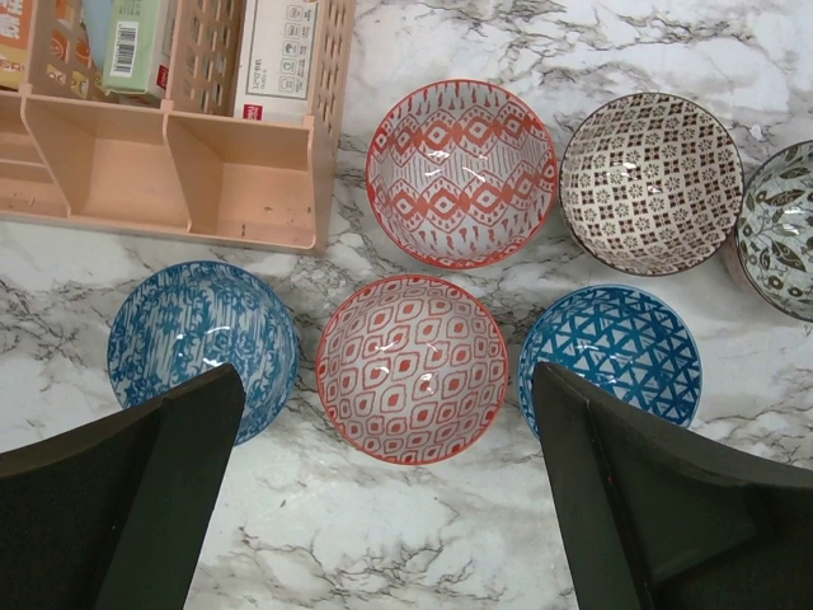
Judging by eye, the brown-patterned bowl at pixel [651, 183] is 13.9in from the camera.
Laterally, the blue-patterned bowl at pixel [198, 317] lies away from the gripper tips by 5.5in to the left.
In this image, the brown-patterned bowl at pixel [651, 183] sits on the gripper's right.
Looking down the gripper's axis, the fingertips are behind the blue-patterned bowl at pixel [198, 317] by 5.5in.
